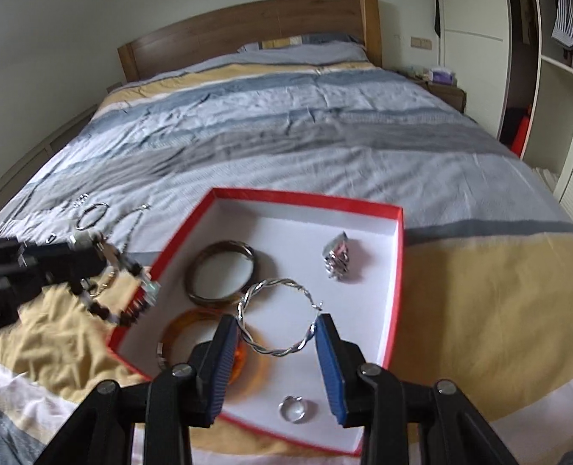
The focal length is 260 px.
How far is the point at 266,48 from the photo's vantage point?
135.5 centimetres

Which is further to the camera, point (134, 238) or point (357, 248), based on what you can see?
point (134, 238)

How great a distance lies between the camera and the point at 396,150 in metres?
0.377

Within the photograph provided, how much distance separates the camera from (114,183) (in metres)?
0.442

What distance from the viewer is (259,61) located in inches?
48.48

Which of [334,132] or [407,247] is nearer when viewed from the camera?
[407,247]

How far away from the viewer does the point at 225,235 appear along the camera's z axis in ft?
0.928

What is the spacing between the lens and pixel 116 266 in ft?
0.429

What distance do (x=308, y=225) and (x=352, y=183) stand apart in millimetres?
92

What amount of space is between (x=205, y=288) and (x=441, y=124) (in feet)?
1.856

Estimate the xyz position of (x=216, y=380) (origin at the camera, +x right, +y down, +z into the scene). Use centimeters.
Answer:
(-2.3, 4.9, 7.4)

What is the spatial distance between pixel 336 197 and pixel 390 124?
1.138ft

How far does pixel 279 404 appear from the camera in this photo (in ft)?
0.511

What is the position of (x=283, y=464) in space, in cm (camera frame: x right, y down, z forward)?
(0.0, 14.6, 11.6)

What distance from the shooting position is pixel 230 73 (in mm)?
1166

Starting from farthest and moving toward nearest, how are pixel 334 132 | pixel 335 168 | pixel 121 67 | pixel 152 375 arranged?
pixel 121 67 > pixel 334 132 > pixel 335 168 > pixel 152 375

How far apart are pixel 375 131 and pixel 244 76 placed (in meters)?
0.975
